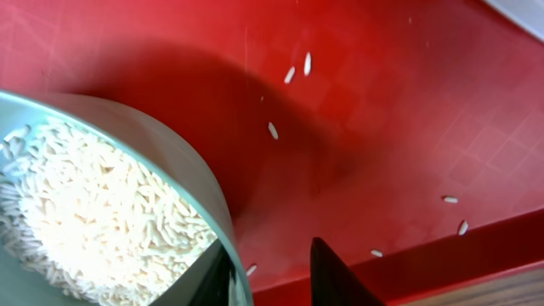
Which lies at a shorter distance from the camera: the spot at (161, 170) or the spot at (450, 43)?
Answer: The spot at (161, 170).
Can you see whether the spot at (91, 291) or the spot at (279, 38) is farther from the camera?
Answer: The spot at (91, 291).
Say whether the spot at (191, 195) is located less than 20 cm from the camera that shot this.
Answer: Yes.
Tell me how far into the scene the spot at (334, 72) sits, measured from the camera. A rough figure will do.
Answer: 10 cm.
